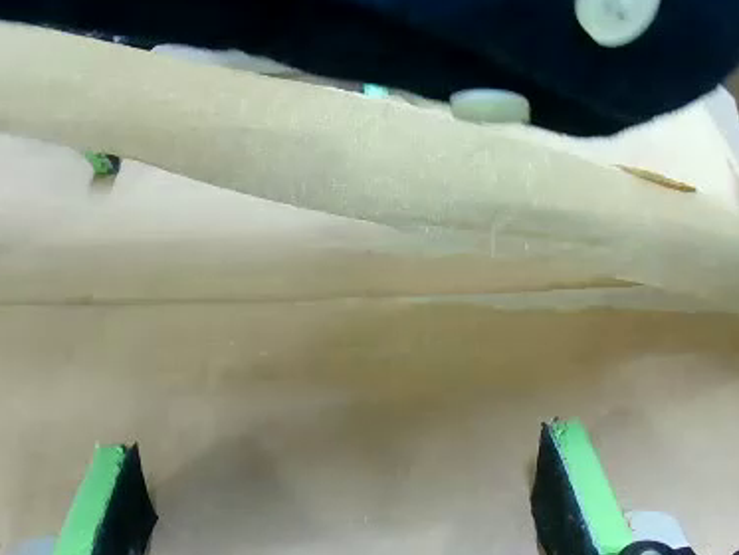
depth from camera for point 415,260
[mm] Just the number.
207

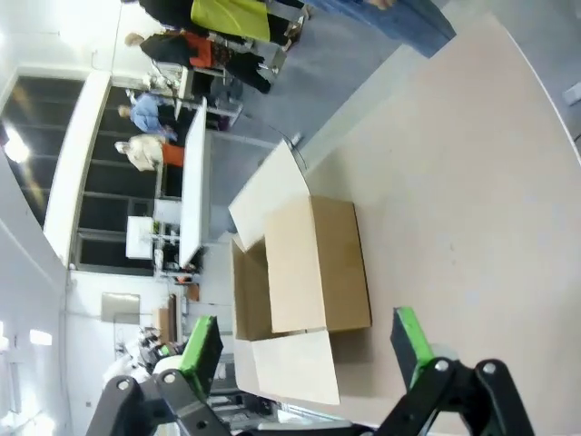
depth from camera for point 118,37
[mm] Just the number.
3775

